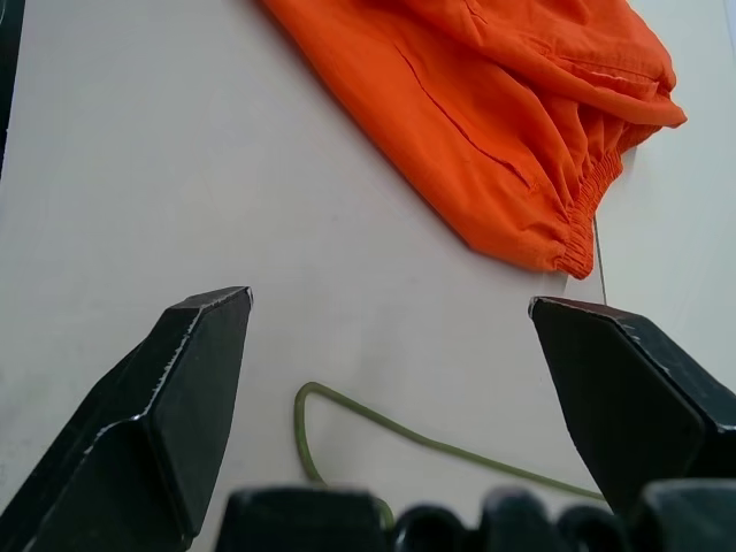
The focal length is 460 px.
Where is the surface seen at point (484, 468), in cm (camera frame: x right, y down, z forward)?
(5.5, 8.6, 20.1)

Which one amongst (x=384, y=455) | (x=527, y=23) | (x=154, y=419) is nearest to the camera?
(x=154, y=419)

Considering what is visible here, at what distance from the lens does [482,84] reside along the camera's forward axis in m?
0.25

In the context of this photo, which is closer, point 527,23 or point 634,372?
point 634,372

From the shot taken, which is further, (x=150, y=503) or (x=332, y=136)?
(x=332, y=136)

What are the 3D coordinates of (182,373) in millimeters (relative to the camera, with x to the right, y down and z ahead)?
(-25, 14, 64)

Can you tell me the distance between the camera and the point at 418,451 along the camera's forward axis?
0.19m

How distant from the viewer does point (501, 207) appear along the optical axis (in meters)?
0.25

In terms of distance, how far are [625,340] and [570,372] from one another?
1.9 centimetres

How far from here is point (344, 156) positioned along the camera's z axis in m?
0.23

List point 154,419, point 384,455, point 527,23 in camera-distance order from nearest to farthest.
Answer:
point 154,419 < point 384,455 < point 527,23

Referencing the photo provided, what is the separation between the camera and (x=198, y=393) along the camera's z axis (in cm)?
6.9

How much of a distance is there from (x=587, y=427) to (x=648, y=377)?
1.9cm

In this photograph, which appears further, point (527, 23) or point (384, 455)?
point (527, 23)

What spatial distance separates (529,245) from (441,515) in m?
0.21

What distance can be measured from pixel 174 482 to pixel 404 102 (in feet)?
0.70

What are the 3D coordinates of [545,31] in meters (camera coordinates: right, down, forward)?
(0.111, -0.147, 0.271)

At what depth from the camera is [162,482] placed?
61 millimetres

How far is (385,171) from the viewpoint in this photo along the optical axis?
238mm

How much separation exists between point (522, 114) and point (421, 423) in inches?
7.15

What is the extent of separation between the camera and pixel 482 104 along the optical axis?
0.843 feet

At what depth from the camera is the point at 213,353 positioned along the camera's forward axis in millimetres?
76

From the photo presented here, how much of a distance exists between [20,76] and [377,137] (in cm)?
14.9
